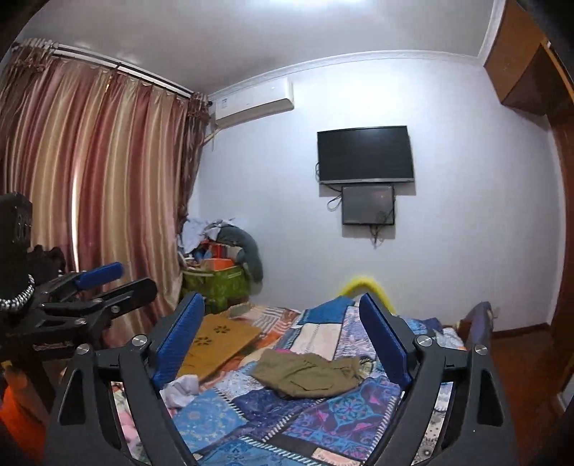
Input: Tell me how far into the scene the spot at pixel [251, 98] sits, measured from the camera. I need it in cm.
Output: 178.9 cm.
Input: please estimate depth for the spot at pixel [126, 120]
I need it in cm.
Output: 133.1 cm.
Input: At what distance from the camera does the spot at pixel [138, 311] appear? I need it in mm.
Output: 1369 mm.
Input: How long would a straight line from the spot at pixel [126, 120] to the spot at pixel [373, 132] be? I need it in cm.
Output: 202.8 cm.
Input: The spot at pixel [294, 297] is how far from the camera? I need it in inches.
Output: 73.2 in.
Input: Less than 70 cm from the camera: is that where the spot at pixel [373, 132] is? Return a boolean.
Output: False
